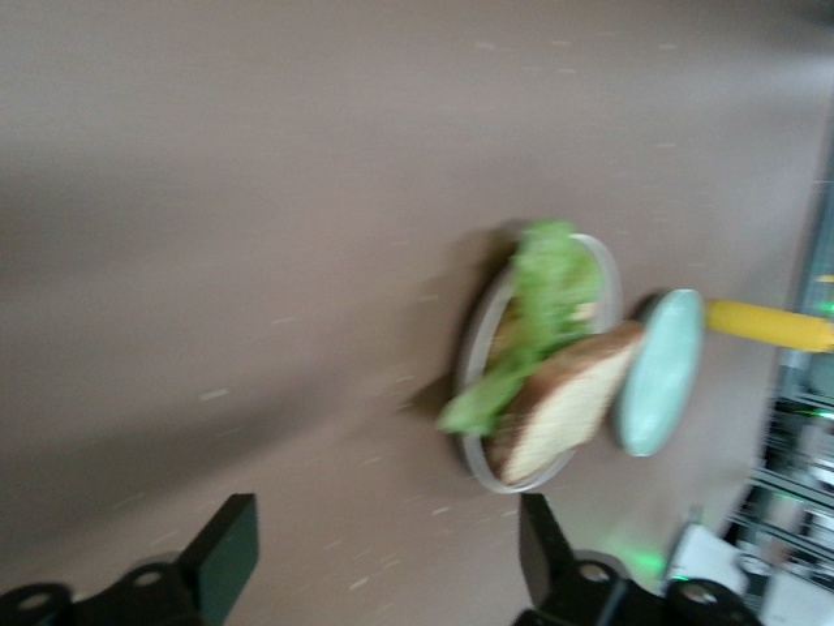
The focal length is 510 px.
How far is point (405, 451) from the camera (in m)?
0.325
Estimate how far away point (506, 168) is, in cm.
33.5
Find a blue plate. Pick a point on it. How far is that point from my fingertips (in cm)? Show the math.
Where the fingertips would meet: pixel (389, 509), depth ≈ 16.4 cm
Blue plate: pixel (656, 390), depth ≈ 62.3 cm
Forward = object depth - fingertip depth = 62.3 - 16.4 = 45.9 cm
Right of the fingertips ≈ 30.1 cm
Down from the fingertips ≈ 2.7 cm
Distance = √(forward² + right² + down²) = √(45.9² + 30.1² + 2.7²) = 55.0 cm
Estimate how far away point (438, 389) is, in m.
0.336
